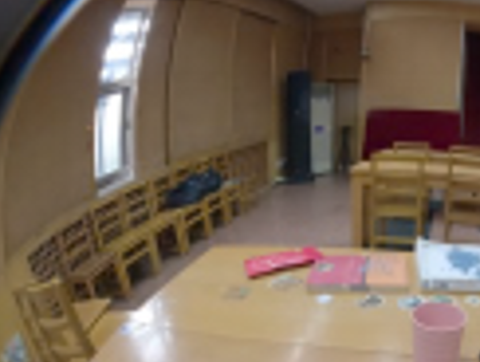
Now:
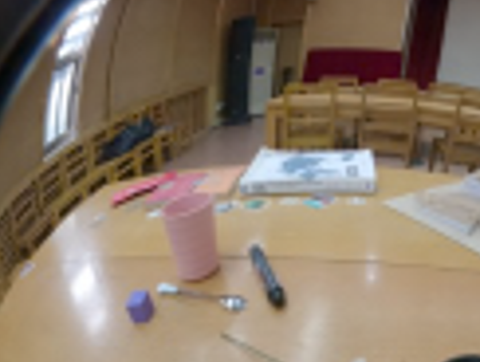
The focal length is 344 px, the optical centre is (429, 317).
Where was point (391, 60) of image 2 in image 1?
[450, 122]
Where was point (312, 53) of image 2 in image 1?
[371, 112]
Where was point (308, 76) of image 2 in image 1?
[374, 138]
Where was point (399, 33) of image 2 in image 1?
[454, 92]
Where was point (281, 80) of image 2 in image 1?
[341, 139]
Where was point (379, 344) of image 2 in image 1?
out of view
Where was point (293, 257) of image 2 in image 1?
out of view
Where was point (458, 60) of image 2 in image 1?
out of view
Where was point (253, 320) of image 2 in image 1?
out of view
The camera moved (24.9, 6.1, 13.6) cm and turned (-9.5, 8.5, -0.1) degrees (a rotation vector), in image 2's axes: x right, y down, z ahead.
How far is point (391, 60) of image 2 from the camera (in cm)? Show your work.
In image 1: (450, 122)
Lens distortion: too large to triangulate
Depth ~ 436.7 cm
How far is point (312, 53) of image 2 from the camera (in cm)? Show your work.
In image 1: (371, 112)
Lens distortion: too large to triangulate
Depth ~ 408.5 cm
